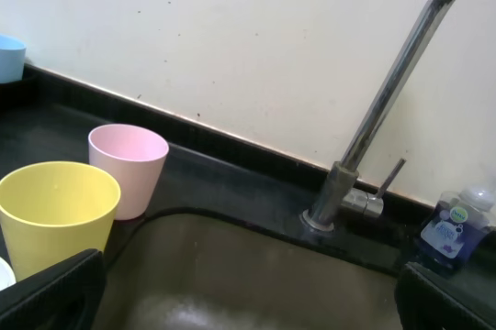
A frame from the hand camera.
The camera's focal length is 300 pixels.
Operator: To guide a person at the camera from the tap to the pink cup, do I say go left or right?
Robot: Left.
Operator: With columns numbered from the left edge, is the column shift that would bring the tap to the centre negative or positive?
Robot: Negative.
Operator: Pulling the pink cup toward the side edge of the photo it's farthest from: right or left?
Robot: Right.
